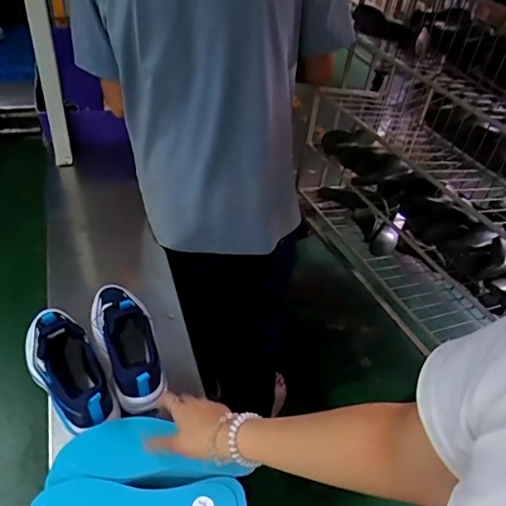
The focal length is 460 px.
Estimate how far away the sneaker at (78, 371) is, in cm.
69.8
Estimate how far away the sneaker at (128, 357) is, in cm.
73.9
